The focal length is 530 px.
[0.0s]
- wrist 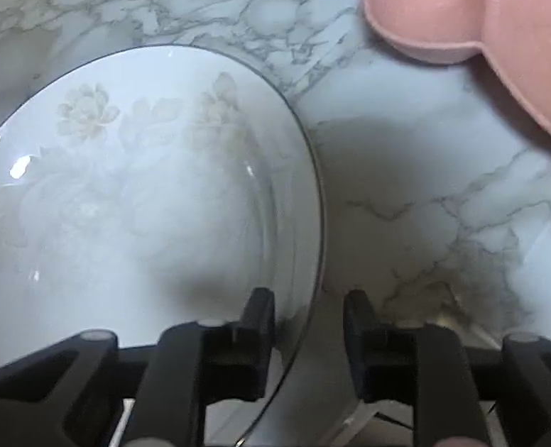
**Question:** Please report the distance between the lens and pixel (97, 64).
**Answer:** 24.1 centimetres

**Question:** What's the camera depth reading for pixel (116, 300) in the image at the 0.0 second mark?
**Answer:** 21.0 centimetres

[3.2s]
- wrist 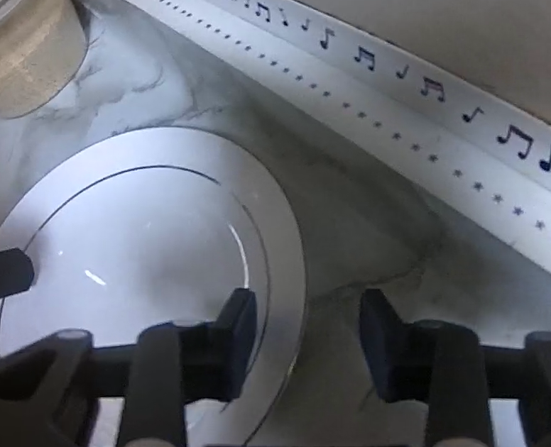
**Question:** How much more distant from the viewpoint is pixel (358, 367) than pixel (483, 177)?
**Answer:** 3.8 centimetres

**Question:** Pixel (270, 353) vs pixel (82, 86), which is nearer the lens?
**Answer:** pixel (270, 353)

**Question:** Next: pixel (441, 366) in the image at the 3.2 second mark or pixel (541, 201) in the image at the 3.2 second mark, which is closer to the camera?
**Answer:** pixel (441, 366) in the image at the 3.2 second mark

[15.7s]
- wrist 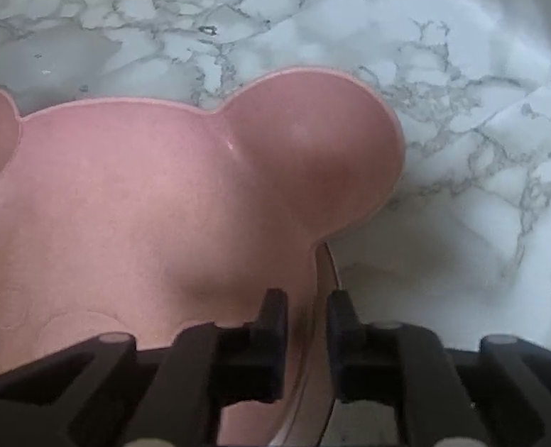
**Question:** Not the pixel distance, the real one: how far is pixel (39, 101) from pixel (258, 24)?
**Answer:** 15.8 centimetres

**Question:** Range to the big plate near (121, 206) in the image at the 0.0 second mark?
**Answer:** 23.2 centimetres

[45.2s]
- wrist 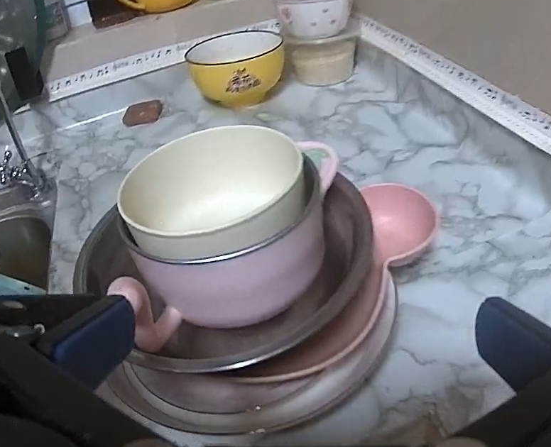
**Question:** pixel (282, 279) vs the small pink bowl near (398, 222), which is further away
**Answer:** the small pink bowl near (398, 222)

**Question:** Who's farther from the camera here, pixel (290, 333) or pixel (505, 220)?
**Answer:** pixel (505, 220)

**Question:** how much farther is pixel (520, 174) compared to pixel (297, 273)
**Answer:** 15.2 centimetres

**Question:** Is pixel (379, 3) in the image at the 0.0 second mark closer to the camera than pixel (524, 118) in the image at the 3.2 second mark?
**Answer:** no

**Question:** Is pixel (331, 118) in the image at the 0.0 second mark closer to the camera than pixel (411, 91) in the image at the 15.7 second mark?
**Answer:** yes

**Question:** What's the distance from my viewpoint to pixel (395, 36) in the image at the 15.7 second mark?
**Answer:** 29.6 centimetres

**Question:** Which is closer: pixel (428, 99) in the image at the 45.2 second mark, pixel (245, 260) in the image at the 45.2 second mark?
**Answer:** pixel (245, 260) in the image at the 45.2 second mark

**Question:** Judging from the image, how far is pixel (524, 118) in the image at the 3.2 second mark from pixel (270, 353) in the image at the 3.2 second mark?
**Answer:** 11.5 centimetres

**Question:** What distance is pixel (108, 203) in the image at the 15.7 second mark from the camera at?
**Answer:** 21.8 centimetres

